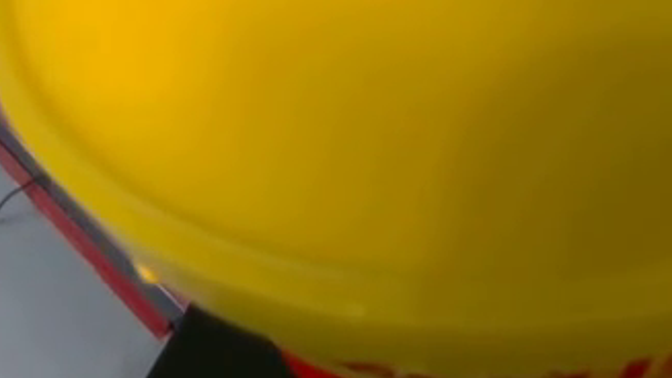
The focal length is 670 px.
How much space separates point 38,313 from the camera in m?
1.339

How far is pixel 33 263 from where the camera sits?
4.546 feet

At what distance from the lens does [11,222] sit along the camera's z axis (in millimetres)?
1439

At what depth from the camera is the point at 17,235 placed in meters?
1.421

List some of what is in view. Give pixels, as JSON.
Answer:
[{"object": "held can", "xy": [514, 25]}]

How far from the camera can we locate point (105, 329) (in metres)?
1.298

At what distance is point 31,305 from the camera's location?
4.429 ft

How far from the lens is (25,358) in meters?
1.307
